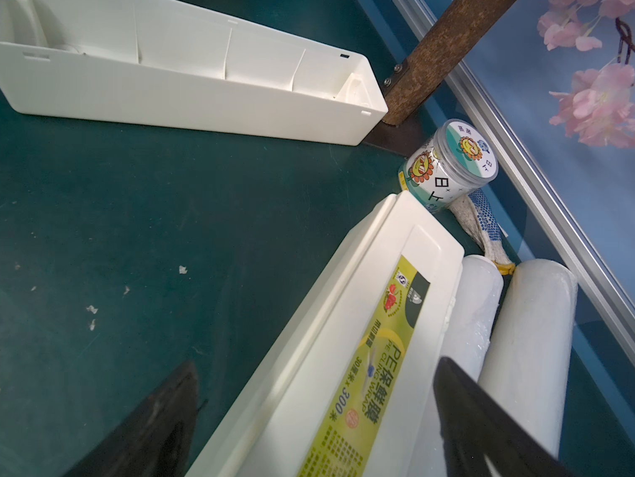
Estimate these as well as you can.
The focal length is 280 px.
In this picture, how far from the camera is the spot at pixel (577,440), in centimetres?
~36.2 centimetres

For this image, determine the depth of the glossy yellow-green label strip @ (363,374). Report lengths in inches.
~6.7 inches

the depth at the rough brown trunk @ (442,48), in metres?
~0.321 metres

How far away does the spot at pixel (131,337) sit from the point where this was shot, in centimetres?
~19.8 centimetres

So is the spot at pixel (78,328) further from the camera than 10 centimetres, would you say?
Yep

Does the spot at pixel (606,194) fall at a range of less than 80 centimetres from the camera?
Yep

